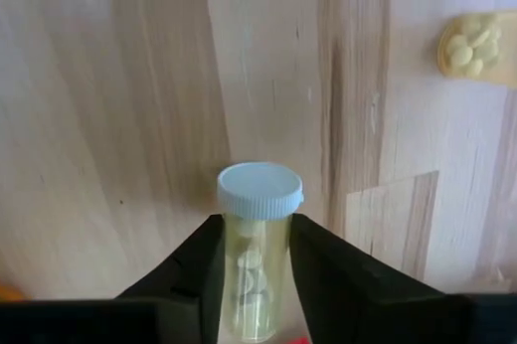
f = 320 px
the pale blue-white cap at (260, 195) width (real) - 2.4cm.
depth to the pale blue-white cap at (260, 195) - 9.0cm.
